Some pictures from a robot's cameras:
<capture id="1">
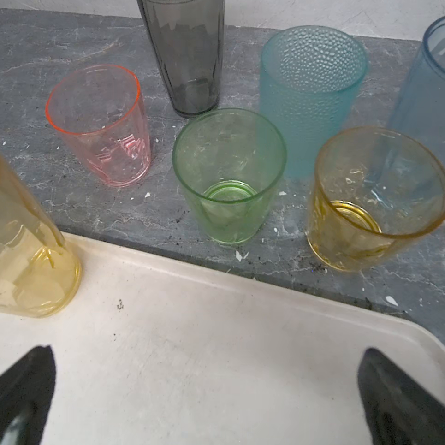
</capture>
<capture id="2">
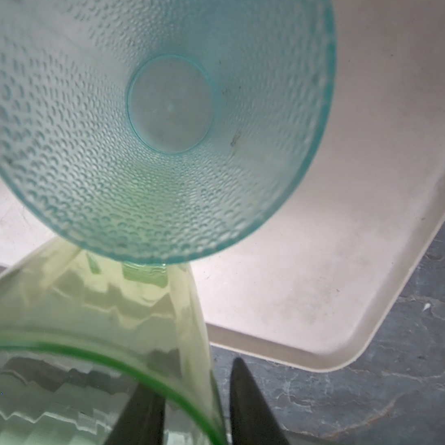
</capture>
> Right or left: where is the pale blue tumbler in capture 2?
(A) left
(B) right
A
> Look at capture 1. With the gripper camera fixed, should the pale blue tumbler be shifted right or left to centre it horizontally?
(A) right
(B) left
B
